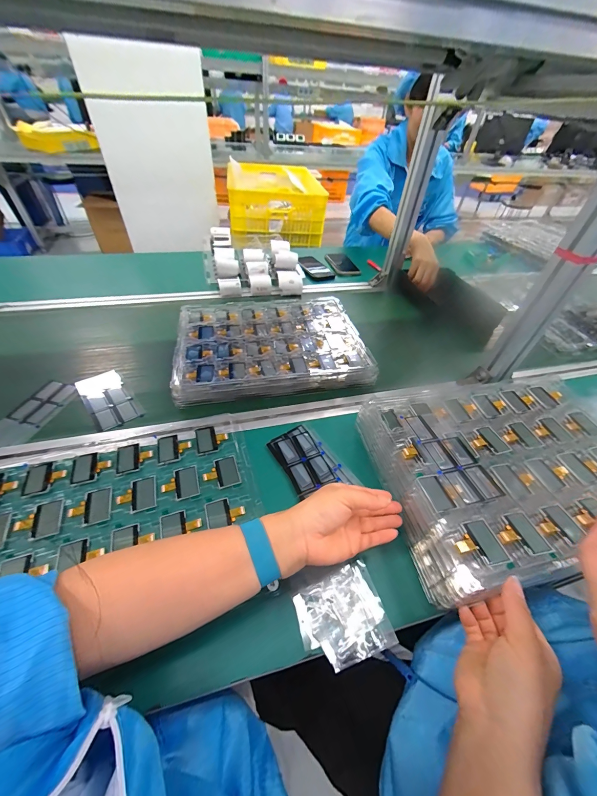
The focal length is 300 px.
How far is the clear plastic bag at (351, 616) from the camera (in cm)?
32.6
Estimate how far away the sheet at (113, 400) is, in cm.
52.4
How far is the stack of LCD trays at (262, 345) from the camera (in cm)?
62.0
